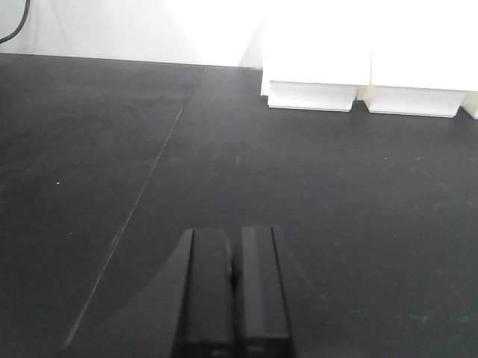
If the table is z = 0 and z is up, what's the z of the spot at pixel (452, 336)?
0.0 inches
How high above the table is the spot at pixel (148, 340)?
6.8 inches
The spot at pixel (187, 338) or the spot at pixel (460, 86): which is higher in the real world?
The spot at pixel (187, 338)
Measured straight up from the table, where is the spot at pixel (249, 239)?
6.4 inches
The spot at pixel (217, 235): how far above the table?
6.3 inches
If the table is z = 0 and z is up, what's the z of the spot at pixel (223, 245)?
6.4 inches
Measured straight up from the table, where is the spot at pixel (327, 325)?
6.8 inches
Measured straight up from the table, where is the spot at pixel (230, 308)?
6.5 inches
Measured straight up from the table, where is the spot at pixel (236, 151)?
0.0 inches
